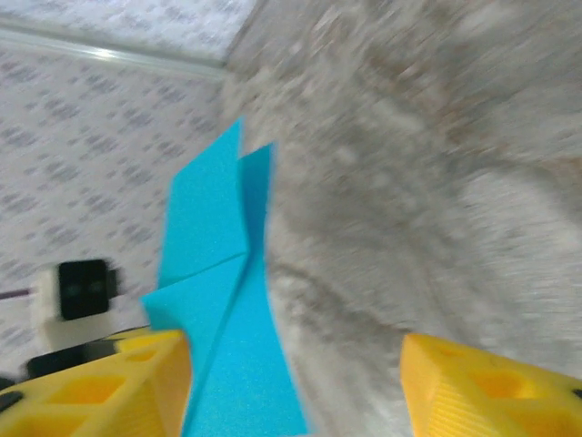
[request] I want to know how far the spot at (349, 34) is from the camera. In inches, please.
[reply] 13.0 inches
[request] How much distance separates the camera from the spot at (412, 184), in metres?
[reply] 0.263 metres
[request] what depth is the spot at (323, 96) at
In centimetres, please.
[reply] 37.4 centimetres
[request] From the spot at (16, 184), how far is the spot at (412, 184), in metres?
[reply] 0.671 metres
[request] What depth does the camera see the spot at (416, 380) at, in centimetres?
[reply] 8.3 centimetres
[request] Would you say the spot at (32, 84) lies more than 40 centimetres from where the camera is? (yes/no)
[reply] Yes
